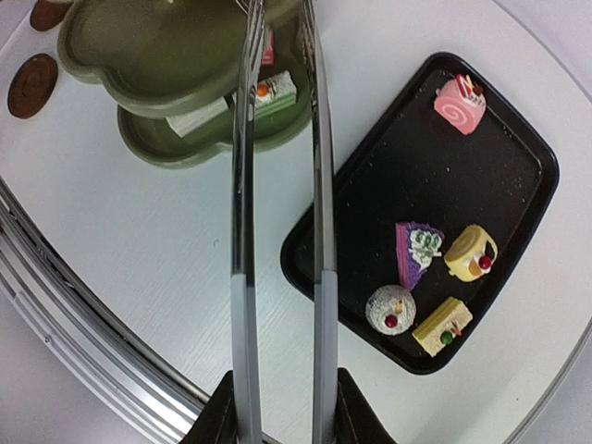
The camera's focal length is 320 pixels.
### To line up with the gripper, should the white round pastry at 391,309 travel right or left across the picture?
left

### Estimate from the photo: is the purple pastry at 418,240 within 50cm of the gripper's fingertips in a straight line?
yes

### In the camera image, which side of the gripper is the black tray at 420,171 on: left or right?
right

